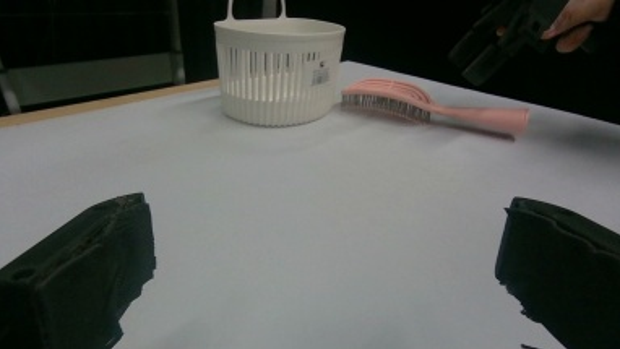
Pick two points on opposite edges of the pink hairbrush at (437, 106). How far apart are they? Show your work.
Actual span: about 22.1 cm
Edge pixels: (345, 89), (527, 124)
Span in the image = sqrt((527 - 345)^2 + (124 - 89)^2) = 185 px
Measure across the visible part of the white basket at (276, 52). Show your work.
Actual span: about 13.8 cm
Edge pixels: (218, 63), (338, 63)
Span in the image = 338 - 218 = 120 px
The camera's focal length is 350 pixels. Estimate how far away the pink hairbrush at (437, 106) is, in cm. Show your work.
Distance = focal length * actual span / span in the image = 350 * 22.1 / 185 = 41.8 cm
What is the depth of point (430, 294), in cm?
20.7
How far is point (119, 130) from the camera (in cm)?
38.0
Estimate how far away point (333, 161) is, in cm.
34.7
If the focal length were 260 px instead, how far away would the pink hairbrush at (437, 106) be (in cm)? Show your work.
Distance = focal length * actual span / span in the image = 260 * 22.1 / 185 = 31.1 cm
